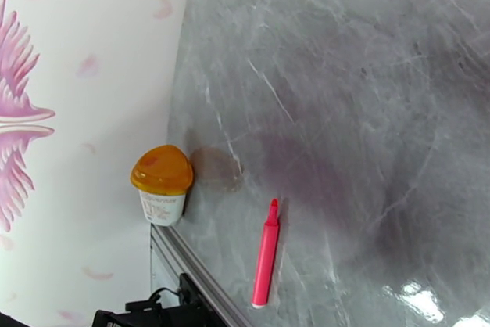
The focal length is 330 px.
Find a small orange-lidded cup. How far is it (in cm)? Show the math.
Pixel: (162, 175)
Endpoints: (140, 196), (193, 174)
Apparent size = √((193 - 140)² + (196 - 174)²) = 57 px
Physical size ≈ 8.6 cm
Distance from the camera = focal length · physical size / apparent size = 330 · 8.6 / 57 = 49.8 cm
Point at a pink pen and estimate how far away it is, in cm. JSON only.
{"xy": [270, 228], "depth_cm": 32.7}
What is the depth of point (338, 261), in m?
0.27
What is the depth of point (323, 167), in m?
0.28
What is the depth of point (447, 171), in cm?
18.0
